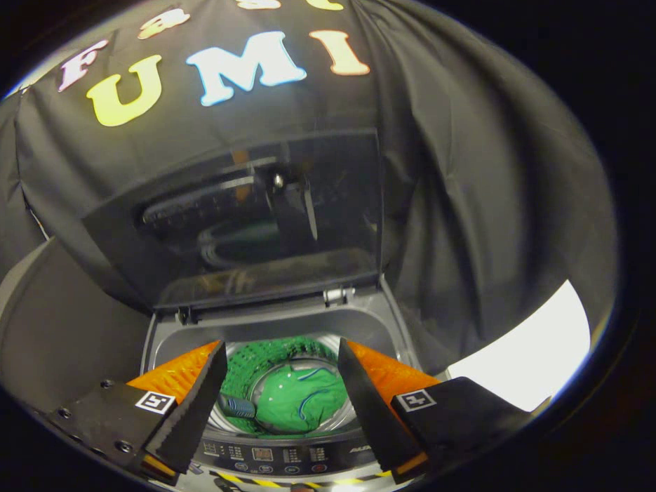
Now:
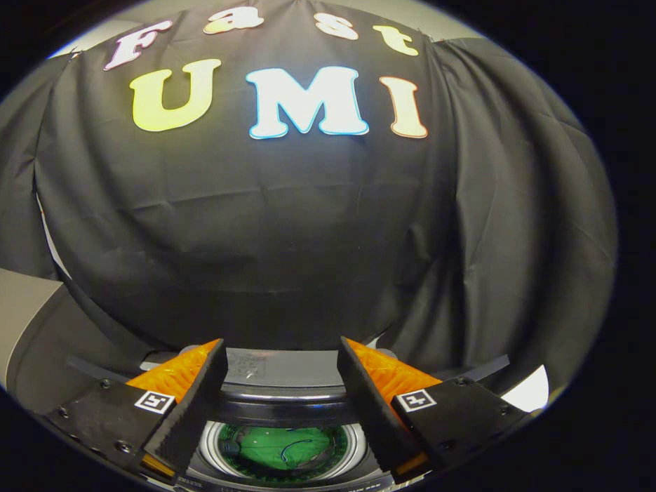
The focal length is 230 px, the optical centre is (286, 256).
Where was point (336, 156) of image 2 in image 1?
[283, 101]
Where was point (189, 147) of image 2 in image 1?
[152, 128]
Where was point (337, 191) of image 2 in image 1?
[295, 132]
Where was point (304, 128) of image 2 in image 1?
[247, 87]
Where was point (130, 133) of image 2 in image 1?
[99, 132]
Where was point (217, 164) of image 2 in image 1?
[180, 135]
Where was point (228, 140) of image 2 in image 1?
[184, 113]
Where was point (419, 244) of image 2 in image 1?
[396, 169]
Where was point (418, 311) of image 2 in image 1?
[415, 236]
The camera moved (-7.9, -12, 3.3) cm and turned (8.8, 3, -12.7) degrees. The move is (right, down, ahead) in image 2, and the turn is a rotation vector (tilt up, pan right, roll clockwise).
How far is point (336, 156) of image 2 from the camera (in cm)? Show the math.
Same point in image 1: (283, 101)
Lens distortion: too large to triangulate
Depth by eye ≈ 64.4 cm
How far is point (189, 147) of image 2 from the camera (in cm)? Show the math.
Same point in image 1: (152, 128)
Lens distortion: too large to triangulate
Depth by eye ≈ 60.8 cm
